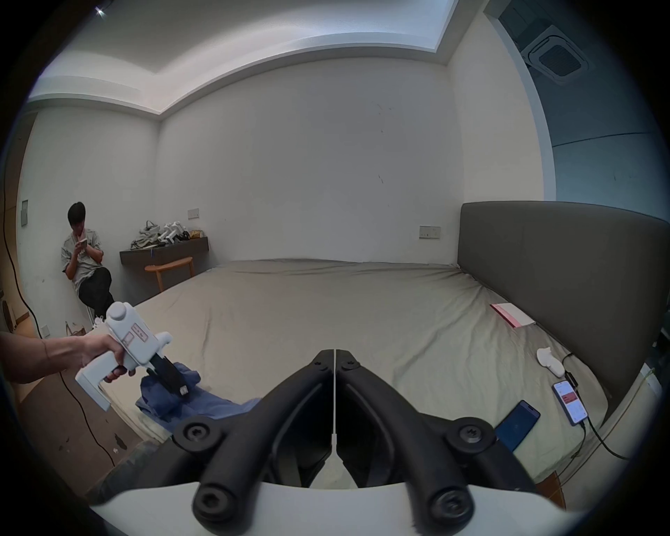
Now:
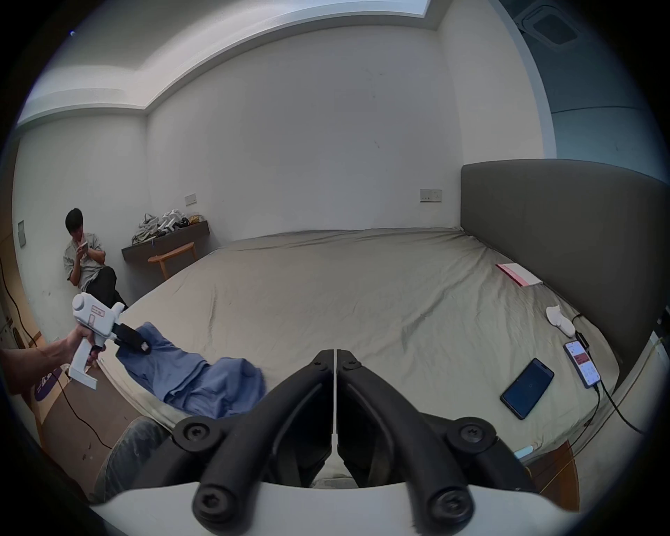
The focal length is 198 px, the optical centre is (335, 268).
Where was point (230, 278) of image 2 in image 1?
[226, 301]
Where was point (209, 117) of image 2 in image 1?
[221, 134]
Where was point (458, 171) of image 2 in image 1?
[458, 209]
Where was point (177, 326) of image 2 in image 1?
[170, 344]
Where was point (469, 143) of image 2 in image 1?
[471, 181]
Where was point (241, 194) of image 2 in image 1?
[244, 215]
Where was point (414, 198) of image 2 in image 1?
[412, 234]
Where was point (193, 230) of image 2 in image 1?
[192, 245]
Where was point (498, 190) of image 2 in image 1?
[496, 230]
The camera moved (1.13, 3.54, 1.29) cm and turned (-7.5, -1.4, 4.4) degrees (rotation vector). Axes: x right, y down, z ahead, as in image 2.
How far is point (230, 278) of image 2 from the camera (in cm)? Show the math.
In image 1: (226, 301)
Lens distortion: too large to triangulate
Depth ~ 87.7 cm
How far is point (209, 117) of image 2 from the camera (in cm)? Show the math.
In image 1: (221, 134)
Lens distortion: too large to triangulate
Depth ~ 121.9 cm
